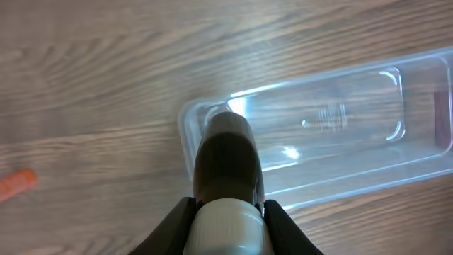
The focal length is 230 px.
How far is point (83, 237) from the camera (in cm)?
34.1
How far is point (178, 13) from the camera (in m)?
0.304
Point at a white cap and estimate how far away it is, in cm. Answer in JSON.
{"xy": [228, 229], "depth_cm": 6.8}
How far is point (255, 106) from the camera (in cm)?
32.7
